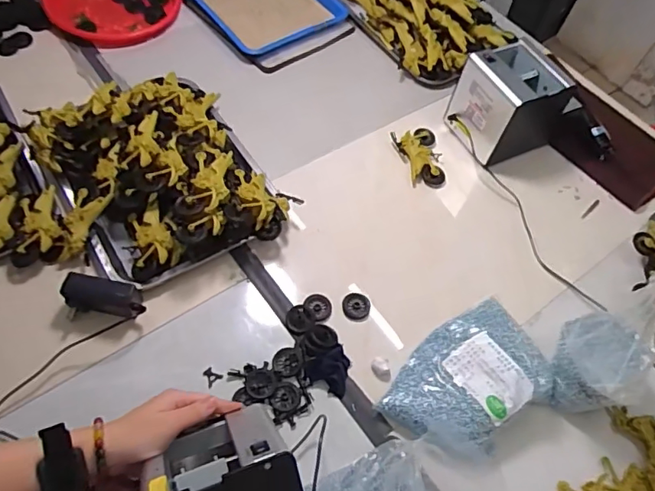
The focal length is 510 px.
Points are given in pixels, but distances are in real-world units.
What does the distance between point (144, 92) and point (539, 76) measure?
1.990 ft

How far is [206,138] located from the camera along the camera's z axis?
0.732 meters

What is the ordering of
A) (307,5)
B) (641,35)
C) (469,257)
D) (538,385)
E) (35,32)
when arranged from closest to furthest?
(538,385) < (469,257) < (35,32) < (307,5) < (641,35)

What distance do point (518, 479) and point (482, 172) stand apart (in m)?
0.466

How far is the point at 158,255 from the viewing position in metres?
0.652

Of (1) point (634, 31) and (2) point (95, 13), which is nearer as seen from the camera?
(2) point (95, 13)

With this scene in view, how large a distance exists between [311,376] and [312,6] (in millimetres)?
729

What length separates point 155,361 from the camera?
62.3 cm

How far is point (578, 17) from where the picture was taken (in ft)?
6.922

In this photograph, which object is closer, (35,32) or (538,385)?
(538,385)

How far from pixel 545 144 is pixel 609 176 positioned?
0.388 feet

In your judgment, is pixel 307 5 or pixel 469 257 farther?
pixel 307 5

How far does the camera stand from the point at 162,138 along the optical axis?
69.9 centimetres

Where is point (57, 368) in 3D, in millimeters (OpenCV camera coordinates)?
(-318, 144, 604)

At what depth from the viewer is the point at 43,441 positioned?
437 mm

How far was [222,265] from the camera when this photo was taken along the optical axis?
70.3 cm

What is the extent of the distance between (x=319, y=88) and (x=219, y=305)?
466 millimetres

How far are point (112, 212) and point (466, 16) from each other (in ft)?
2.342

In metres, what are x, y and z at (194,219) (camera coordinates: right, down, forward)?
(-0.167, -0.032, 0.647)

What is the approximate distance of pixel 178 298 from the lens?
2.198ft

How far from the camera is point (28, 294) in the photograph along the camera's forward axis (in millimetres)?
647

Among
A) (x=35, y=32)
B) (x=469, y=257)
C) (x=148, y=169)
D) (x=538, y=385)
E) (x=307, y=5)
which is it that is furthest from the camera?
(x=307, y=5)

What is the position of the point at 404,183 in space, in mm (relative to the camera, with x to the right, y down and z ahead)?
(123, -100, 825)
